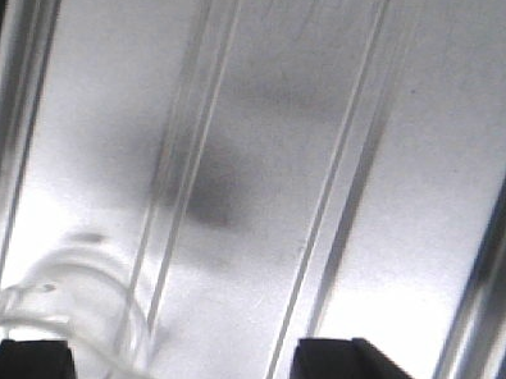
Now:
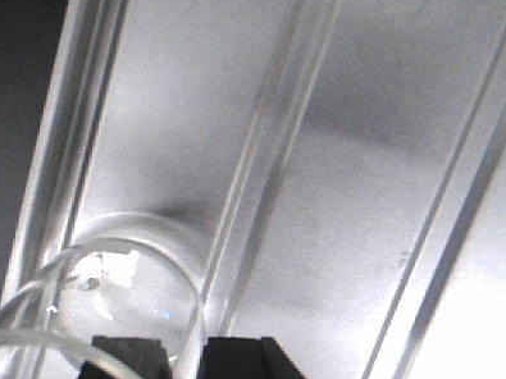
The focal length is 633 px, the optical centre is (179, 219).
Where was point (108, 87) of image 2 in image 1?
[38, 106]
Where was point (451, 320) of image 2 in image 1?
[346, 298]
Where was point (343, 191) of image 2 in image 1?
[247, 189]
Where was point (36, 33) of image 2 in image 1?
out of view
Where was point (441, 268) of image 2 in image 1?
[334, 253]
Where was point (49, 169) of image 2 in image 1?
out of view
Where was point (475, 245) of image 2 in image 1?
[361, 231]
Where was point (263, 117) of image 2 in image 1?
[175, 128]
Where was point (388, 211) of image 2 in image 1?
[286, 206]
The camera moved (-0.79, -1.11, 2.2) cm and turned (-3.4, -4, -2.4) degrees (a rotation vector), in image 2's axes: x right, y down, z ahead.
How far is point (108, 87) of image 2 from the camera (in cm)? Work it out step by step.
In image 1: (38, 106)
Lens distortion: small
Corrected for the turn = (38, 106) rotated by (3.4, 4, 2.4) degrees = (88, 64)
Shift in y = 64 - 87 = -23 px
Pixels from centre = 64 - 219 = -155 px
Depth = (focal length * move down - pixels from centre * move ahead) / shift = (633 * (-1.11) - (-155) * 2.2) / (-23) = (-702.63 - (-341)) / (-23) = -361.63 / (-23) = 15.7 cm
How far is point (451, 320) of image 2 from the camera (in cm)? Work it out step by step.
In image 1: (346, 298)
Lens distortion: small
Corrected for the turn = (346, 298) rotated by (3.4, 4, 2.4) degrees = (390, 269)
Shift in x = 390 - 451 = -61 px
Pixels from centre = 390 - 179 = 211 px
Depth = (focal length * move right - pixels from centre * move ahead) / shift = (633 * (-0.79) - 211 * 2.2) / (-61) = (-500.07 - 464.2) / (-61) = -964.27 / (-61) = 15.8 cm
